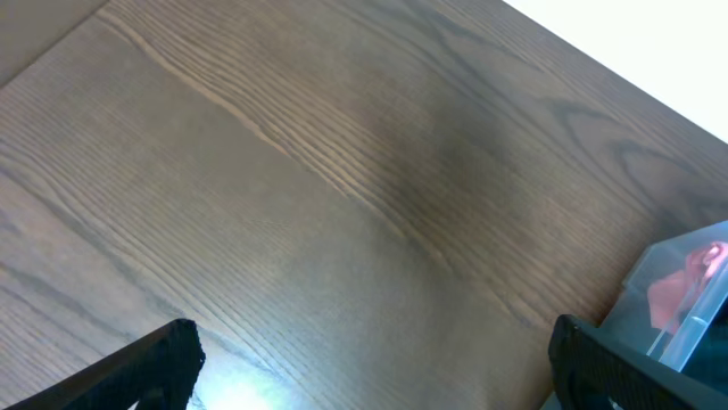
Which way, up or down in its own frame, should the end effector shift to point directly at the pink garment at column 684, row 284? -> In the end effector's frame, the vertical direction toward the pink garment at column 684, row 284 is down.
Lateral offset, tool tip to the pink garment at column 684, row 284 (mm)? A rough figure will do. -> Roughly 272 millimeters to the right for the pink garment at column 684, row 284.
